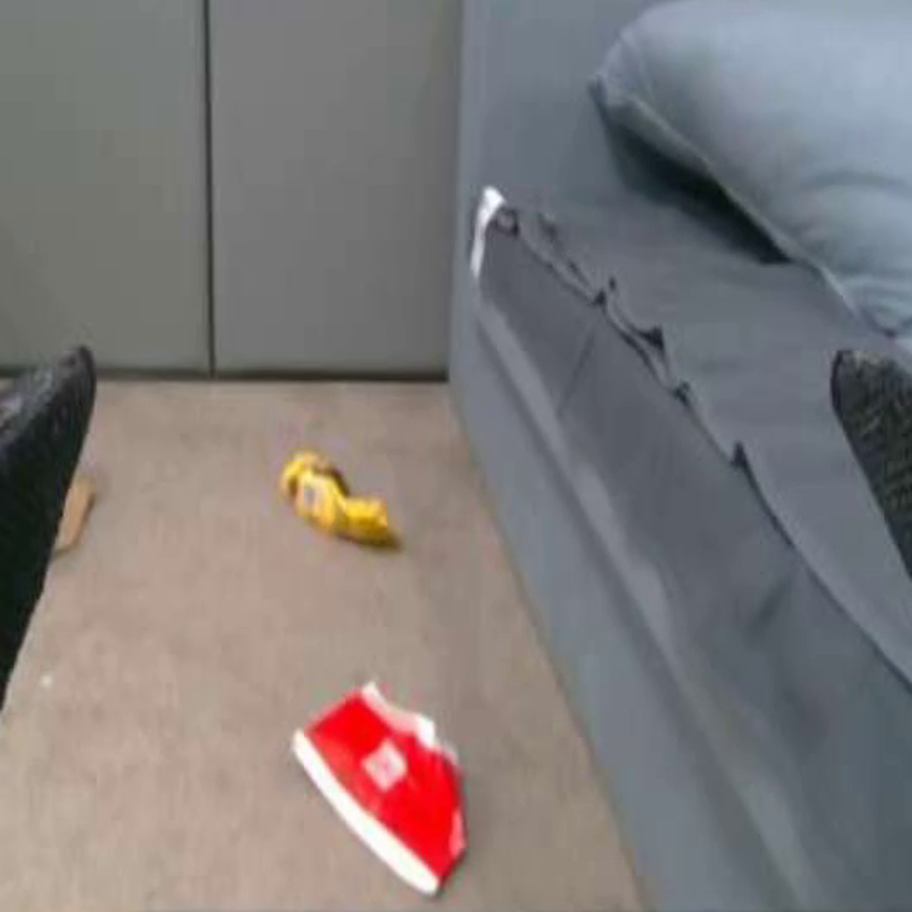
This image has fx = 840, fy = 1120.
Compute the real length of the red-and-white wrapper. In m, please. about 0.163 metres
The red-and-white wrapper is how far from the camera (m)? about 0.740 metres
